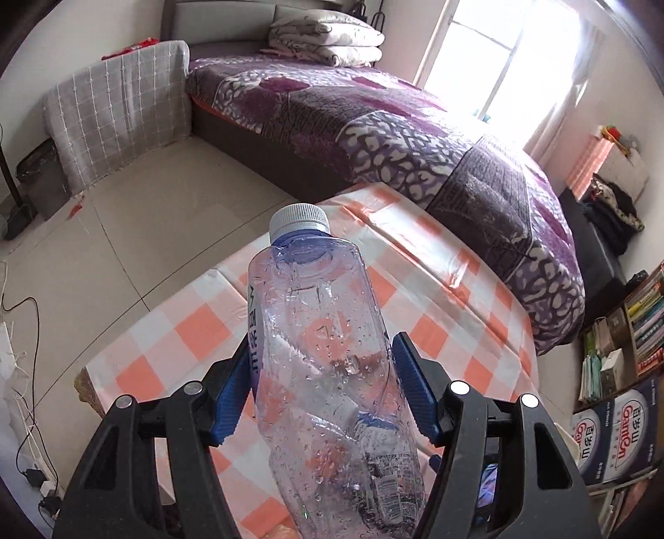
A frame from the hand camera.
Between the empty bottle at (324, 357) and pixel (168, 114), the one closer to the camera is the empty bottle at (324, 357).
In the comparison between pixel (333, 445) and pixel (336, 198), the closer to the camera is pixel (333, 445).
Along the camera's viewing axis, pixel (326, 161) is 64.2 cm out.
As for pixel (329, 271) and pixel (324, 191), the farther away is pixel (324, 191).
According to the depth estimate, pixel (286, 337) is 9.1 cm from the camera.
